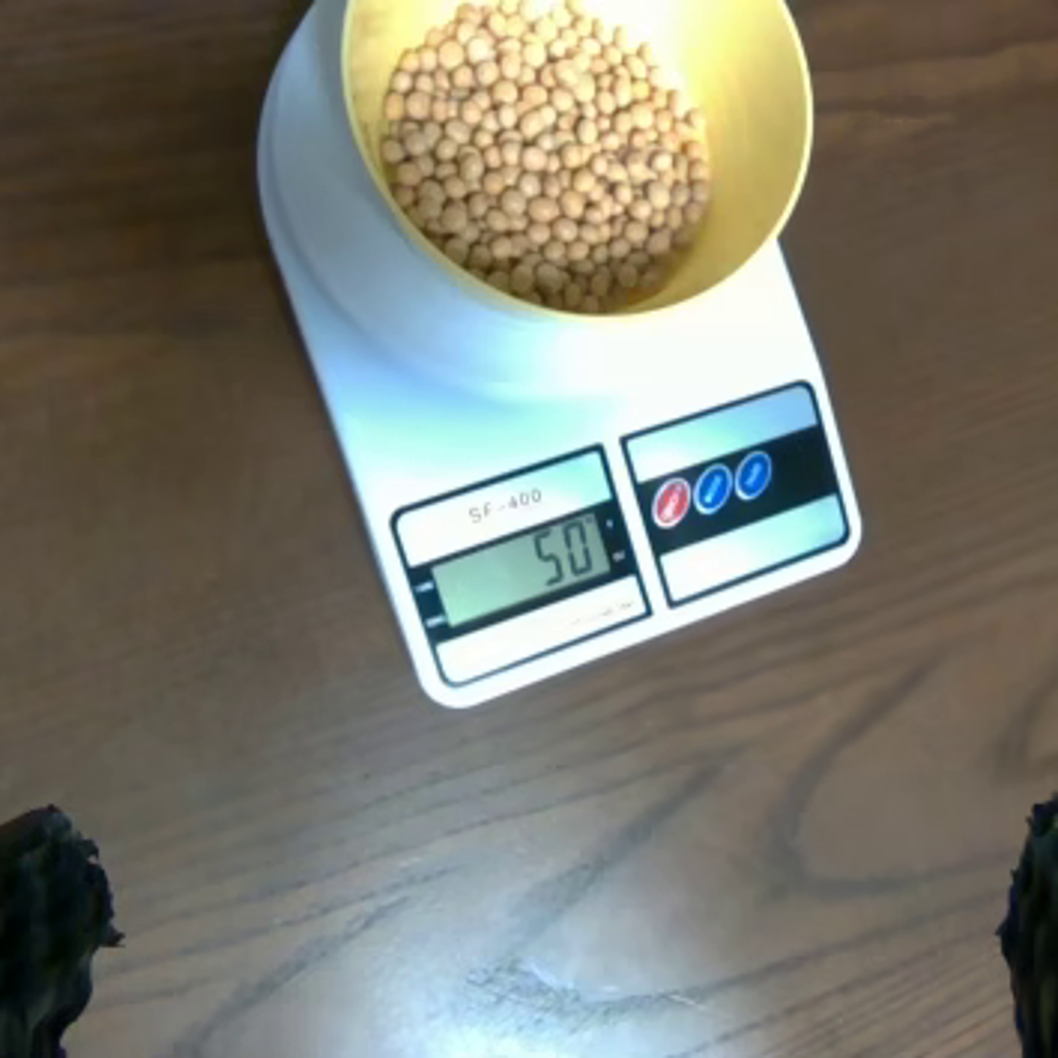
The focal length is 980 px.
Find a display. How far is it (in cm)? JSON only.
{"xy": [551, 557], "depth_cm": 29.3}
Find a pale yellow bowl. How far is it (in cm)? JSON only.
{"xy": [751, 162], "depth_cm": 26.7}
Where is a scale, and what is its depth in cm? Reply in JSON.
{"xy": [599, 467], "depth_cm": 29.4}
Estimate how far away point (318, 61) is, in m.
0.237
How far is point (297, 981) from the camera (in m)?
0.284
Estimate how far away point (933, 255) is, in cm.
35.0
